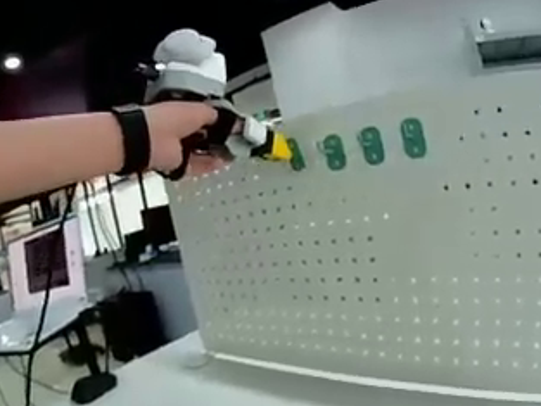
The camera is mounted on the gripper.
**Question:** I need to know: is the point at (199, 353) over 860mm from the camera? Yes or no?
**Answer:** No

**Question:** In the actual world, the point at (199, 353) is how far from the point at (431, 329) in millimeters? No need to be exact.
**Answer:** 473

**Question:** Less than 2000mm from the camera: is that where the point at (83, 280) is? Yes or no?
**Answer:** Yes

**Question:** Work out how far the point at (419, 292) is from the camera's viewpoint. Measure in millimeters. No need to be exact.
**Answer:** 401

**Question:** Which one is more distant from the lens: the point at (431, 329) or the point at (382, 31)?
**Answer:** point at (382, 31)

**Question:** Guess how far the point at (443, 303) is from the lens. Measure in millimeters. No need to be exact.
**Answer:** 382

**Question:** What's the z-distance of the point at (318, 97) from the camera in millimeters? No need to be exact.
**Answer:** 2939

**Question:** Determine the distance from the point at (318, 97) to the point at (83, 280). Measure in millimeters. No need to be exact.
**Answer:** 2525

